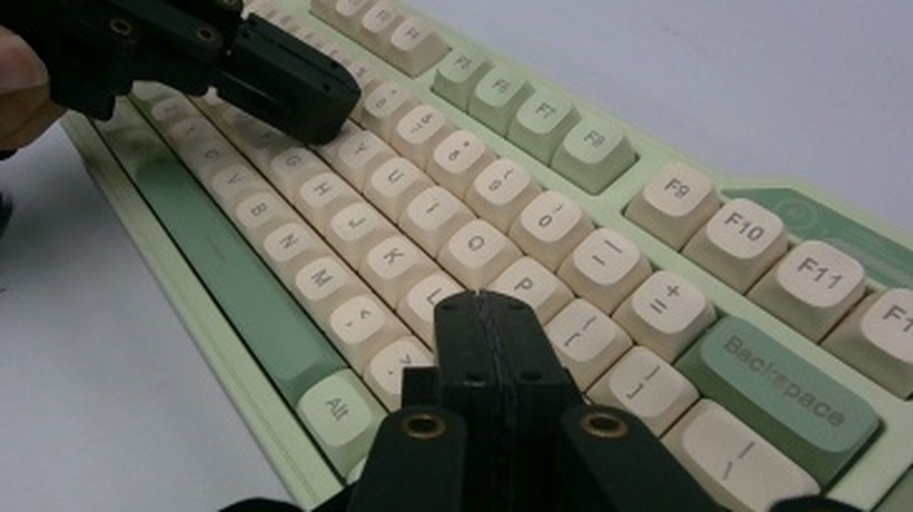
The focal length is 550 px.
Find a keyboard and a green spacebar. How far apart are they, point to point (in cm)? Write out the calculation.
Keyboard: at (746, 312), depth ≈ 12.8 cm
Green spacebar: at (292, 350), depth ≈ 14.6 cm
Gap across the image ≈ 11.2 cm
Depth gap = 14.6 − 12.8 = 1.8 cm
Distance = √(gap across the image² + depth gap²) = √(11.2² + 1.8²) = 11.3 cm
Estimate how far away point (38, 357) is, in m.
0.193
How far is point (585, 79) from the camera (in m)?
0.228
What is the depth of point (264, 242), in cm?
16.6
